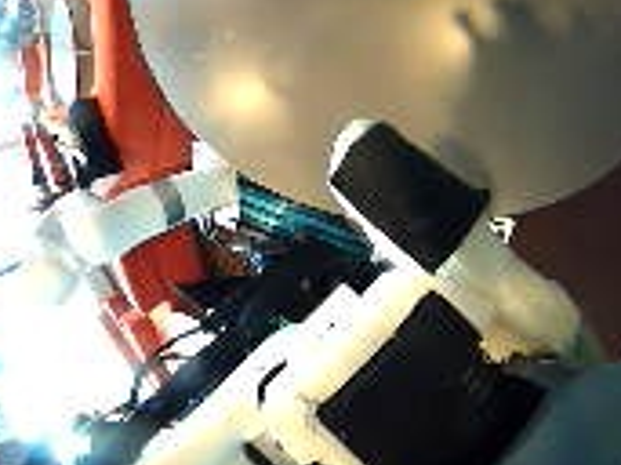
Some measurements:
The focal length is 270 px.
The round table at <437, 27> and the surface at <157, 172>: which is further from the camera?
Options: the surface at <157, 172> | the round table at <437, 27>
the surface at <157, 172>
The surface at <433, 81> and the surface at <325, 158>: which is further from the camera?
Options: the surface at <325, 158> | the surface at <433, 81>
the surface at <325, 158>
The surface at <121, 128> and the surface at <194, 172>: which is further from the camera?
Options: the surface at <194, 172> | the surface at <121, 128>
the surface at <121, 128>
The surface at <441, 49> and the surface at <237, 34>: which is further from the camera?
Options: the surface at <237, 34> | the surface at <441, 49>
the surface at <237, 34>
Length of the straight line joining the surface at <121, 128> and the round table at <437, 27>?
Options: 77.6 cm | 112.2 cm
112.2 cm
